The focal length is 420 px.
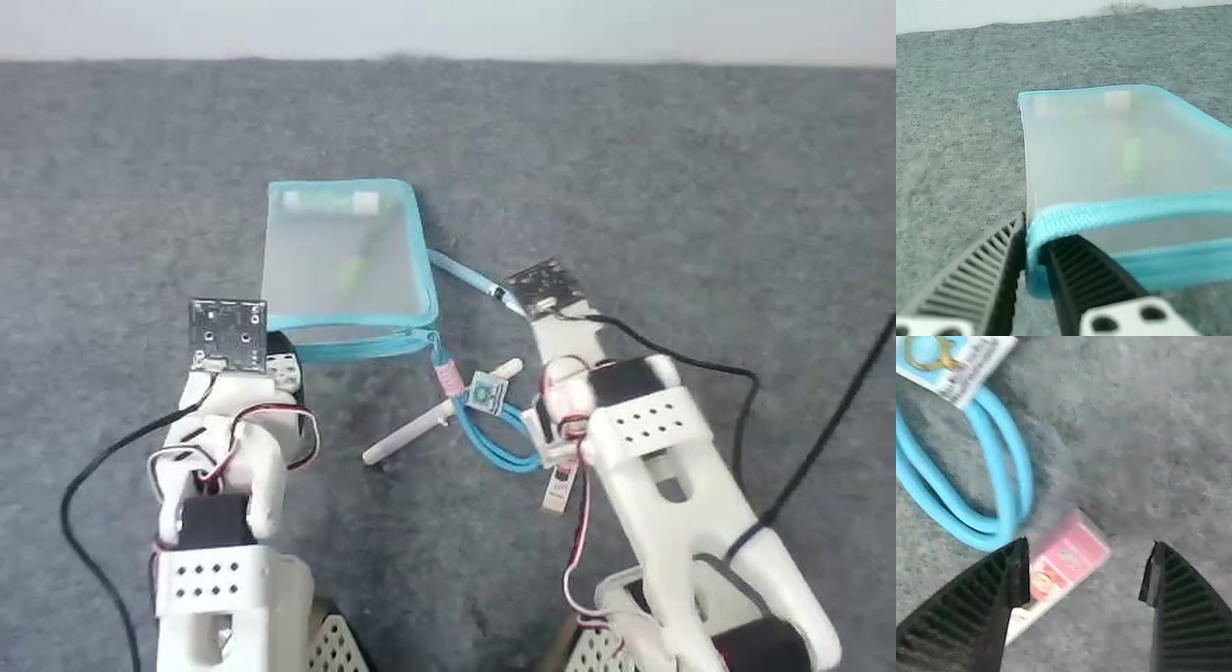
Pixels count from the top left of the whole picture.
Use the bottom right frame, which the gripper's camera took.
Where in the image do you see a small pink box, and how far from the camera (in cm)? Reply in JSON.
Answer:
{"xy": [1062, 563], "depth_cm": 14.4}

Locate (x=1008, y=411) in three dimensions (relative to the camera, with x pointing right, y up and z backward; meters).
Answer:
(-0.019, 0.032, -0.143)

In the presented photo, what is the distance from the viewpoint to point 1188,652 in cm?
8.9

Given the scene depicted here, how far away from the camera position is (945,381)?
128 millimetres

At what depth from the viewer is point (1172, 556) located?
0.123 metres

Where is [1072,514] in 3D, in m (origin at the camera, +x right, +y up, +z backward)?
(0.003, -0.004, -0.153)

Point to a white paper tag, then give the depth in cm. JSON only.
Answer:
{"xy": [947, 341], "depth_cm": 12.3}

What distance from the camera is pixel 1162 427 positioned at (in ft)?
0.479

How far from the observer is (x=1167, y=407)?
5.67 inches

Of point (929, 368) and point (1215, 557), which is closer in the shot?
point (929, 368)

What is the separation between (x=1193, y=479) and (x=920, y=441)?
0.097 meters

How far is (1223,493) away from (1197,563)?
0.028 meters

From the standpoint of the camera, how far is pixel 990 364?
129mm

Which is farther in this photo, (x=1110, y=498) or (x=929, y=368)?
(x=1110, y=498)

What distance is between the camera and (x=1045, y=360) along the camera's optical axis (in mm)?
139

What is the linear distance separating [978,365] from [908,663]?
0.086 metres

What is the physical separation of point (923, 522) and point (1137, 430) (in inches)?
3.28

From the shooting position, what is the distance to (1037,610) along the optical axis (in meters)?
0.150

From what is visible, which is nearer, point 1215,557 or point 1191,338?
point 1191,338
